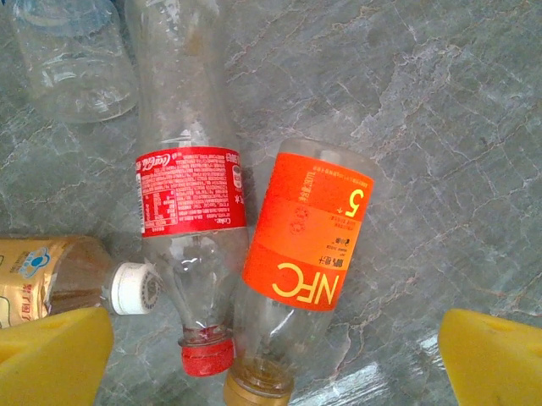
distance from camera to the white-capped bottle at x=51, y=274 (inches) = 7.0
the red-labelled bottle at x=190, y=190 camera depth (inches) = 6.8
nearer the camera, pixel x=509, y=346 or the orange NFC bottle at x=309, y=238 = pixel x=509, y=346
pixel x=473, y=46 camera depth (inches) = 9.0
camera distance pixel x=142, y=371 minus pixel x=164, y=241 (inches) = 2.2
